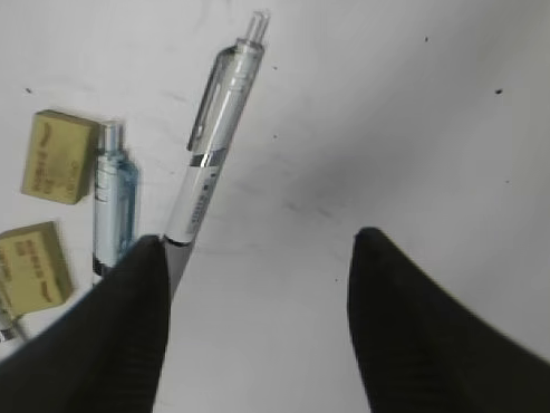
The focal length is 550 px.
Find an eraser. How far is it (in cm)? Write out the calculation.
Pixel: (65, 138)
Opposite edges: (53, 200), (68, 115)
Size in pixels = sqrt((68 - 53)^2 + (200 - 115)^2) = 86 px
True size: about 3.2 cm
Distance from the camera = focal length * true size / size in pixels = 550 * 3.2 / 86 = 20.5 cm
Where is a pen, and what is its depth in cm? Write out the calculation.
Pixel: (235, 66)
Opposite edges: (189, 142), (225, 155)
Size in pixels = sqrt((225 - 189)^2 + (155 - 142)^2) = 38 px
True size: about 1.5 cm
Distance from the camera = focal length * true size / size in pixels = 550 * 1.5 / 38 = 21.7 cm
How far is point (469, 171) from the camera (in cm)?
21.7
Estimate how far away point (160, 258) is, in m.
0.109
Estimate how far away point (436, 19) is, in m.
0.206
